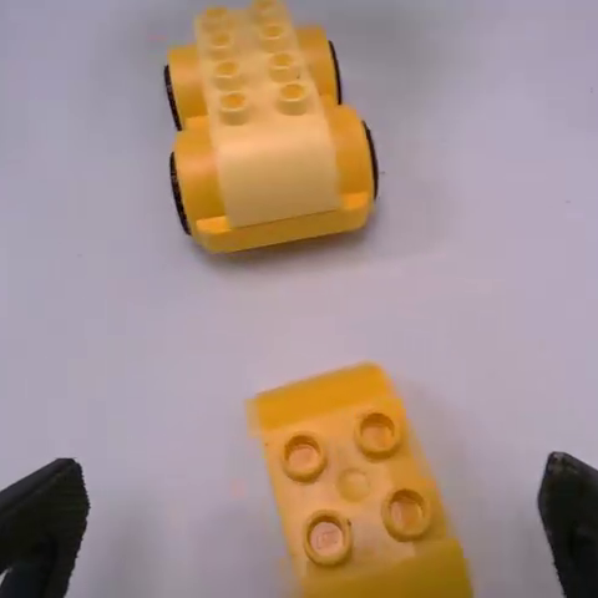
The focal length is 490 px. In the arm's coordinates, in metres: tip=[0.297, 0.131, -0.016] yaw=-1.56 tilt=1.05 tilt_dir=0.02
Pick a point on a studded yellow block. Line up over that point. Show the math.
Studded yellow block: at (365, 526)
Going straight down, the gripper lands at: (311, 484)
Gap right in the picture ≈ 0.010 m
Gap up in the picture ≈ -0.008 m
Picture right, in the arm's axes = (cos(yaw), sin(yaw)) = (cos(-1.56), sin(-1.56)) = (0.011, -1.000)
Picture up, in the arm's axes = (-sin(yaw), cos(yaw)) = (1.000, 0.011)
Move = gap right × picture right + gap up × picture up = 0.010 × (0.011, -1.000) + (-0.008) × (1.000, 0.011) = (-0.008, -0.010) m
Target = tip + move = (0.297, 0.131) + (-0.008, -0.010) = (0.289, 0.121) m
Distance to move = √((-0.008)² + (-0.010)²) = 0.013 m
Lined up already (within 0.02 m)? 0.013 < 0.02, so yes
